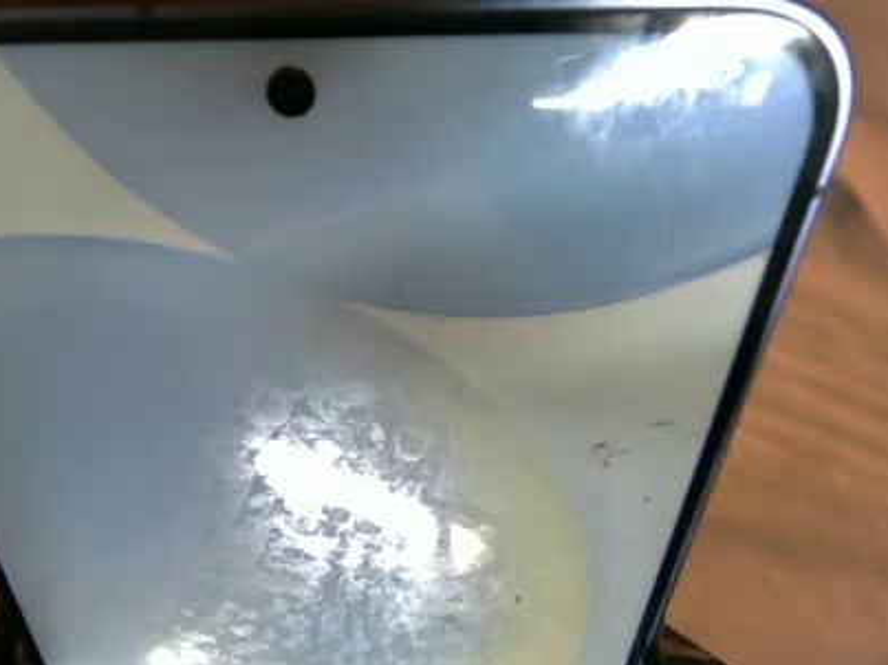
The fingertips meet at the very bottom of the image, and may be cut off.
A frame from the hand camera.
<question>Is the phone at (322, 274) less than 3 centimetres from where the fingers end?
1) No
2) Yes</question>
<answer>1)</answer>
